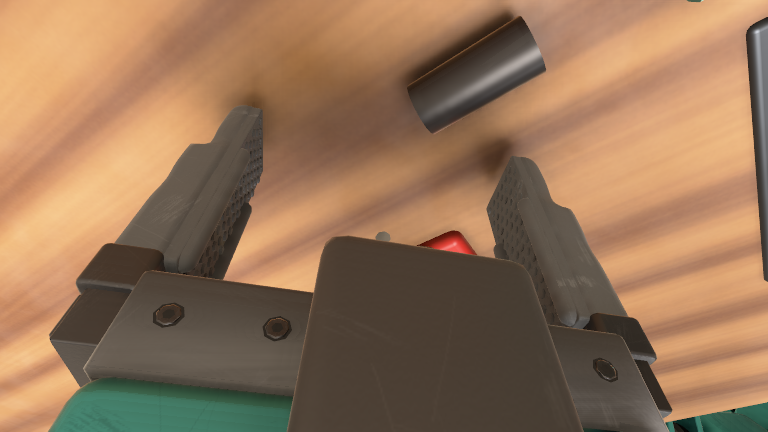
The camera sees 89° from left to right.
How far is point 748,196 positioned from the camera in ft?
0.60

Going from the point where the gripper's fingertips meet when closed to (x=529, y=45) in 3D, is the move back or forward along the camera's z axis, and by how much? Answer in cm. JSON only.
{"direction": "back", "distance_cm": 3.6}

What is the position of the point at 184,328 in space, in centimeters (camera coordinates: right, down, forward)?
(-3.2, 1.8, 6.4)

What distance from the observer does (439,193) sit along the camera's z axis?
185 mm

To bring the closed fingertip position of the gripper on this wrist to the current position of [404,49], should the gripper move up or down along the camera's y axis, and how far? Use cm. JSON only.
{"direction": "up", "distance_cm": 3.9}

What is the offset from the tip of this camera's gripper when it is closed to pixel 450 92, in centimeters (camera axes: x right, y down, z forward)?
(2.2, -2.0, -2.6)

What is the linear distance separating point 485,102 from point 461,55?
0.02 m

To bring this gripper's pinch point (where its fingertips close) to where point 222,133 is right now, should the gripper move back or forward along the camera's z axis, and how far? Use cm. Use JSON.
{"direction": "back", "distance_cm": 3.1}

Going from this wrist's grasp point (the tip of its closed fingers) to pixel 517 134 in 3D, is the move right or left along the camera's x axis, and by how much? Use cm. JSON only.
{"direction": "right", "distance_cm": 5.5}

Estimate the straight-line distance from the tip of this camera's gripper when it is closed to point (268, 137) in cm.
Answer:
5.2

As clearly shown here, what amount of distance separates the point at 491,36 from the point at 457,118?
0.03m

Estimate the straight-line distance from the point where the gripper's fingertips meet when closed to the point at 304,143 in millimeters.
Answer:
37

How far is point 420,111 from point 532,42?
0.131 ft

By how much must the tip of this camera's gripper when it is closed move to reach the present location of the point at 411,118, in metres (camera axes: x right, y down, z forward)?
(0.011, -0.018, 0.003)

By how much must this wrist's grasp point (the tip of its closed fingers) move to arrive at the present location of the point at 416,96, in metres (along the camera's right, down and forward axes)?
(0.011, -0.020, -0.022)

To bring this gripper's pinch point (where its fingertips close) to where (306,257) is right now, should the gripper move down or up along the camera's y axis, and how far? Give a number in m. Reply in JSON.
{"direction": "down", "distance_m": 0.044}

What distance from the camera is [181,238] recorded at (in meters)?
0.09

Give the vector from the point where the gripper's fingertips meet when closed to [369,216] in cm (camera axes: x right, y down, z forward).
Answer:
(-0.7, 2.1, 3.8)

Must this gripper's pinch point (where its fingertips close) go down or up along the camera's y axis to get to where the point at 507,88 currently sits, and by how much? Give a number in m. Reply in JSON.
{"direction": "up", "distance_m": 0.021}

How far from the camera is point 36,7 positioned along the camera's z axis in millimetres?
135
